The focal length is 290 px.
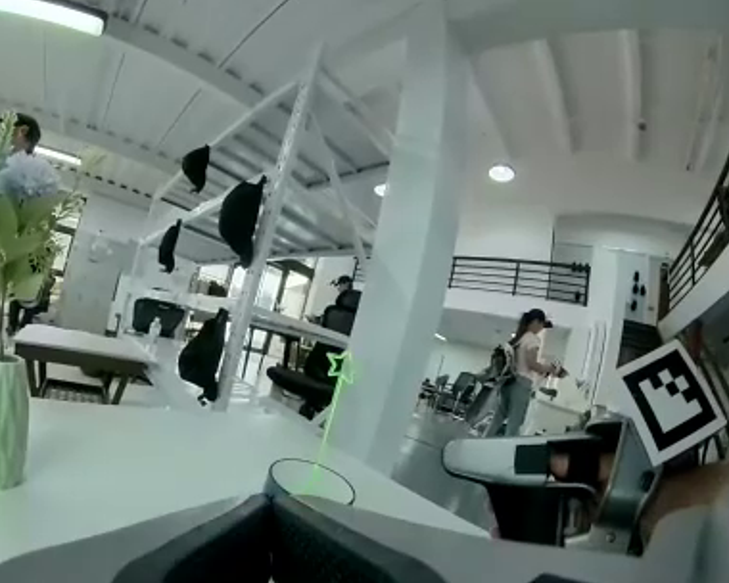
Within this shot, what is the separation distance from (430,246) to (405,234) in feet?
0.329

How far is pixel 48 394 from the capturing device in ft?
3.062

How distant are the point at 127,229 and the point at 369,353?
19.248ft

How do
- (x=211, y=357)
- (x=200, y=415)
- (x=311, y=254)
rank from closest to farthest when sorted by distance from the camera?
1. (x=200, y=415)
2. (x=211, y=357)
3. (x=311, y=254)

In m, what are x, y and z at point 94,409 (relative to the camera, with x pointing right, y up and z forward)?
(-0.467, -0.195, 0.335)

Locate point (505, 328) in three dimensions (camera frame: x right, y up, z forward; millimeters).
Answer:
(3234, -746, 6741)

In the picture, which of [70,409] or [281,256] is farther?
[281,256]

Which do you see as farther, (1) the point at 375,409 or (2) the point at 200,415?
(1) the point at 375,409

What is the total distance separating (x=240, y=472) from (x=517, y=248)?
25.103 feet

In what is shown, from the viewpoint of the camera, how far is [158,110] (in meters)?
2.724

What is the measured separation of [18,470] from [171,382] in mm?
1214

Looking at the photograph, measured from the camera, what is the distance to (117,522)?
150 millimetres

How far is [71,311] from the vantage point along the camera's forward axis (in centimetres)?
364.1

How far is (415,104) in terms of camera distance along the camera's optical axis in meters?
1.342

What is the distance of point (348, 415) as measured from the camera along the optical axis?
3.313 ft

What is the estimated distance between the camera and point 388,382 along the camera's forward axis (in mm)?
986

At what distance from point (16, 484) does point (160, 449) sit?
0.220m

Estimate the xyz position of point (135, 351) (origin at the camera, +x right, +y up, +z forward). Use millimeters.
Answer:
(-1315, -310, 1309)

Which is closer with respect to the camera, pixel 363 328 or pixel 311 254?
pixel 363 328

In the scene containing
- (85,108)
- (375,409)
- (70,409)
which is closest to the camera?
(70,409)

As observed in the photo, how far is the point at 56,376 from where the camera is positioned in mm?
1132

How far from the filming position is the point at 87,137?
9.184 ft

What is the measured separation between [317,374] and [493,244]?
634.0cm
